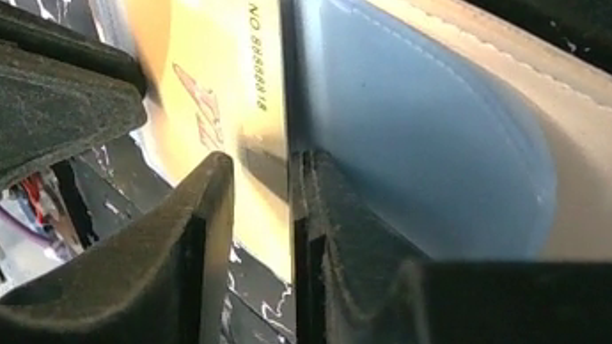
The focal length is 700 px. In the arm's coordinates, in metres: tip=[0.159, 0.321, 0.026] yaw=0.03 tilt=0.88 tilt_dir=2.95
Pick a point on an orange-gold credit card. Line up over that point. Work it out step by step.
Orange-gold credit card: at (197, 16)
Spot straight below the gripper: (265, 160)
Error right in the picture ≈ -0.021 m
Error up in the picture ≈ 0.026 m
Picture right, in the arm's axes = (cos(yaw), sin(yaw)) = (cos(0.03), sin(0.03)) = (1.000, 0.030)
Picture up, in the arm's axes = (-sin(yaw), cos(yaw)) = (-0.030, 1.000)
Move = error right × picture right + error up × picture up = -0.021 × (1.000, 0.030) + 0.026 × (-0.030, 1.000) = (-0.022, 0.025) m
Goal = tip + move = (0.159, 0.321) + (-0.022, 0.025) = (0.137, 0.346) m
Distance to move = √((-0.022)² + 0.025²) = 0.033 m
Already lined up (within 0.02 m)? 0.033 ≥ 0.02, so no
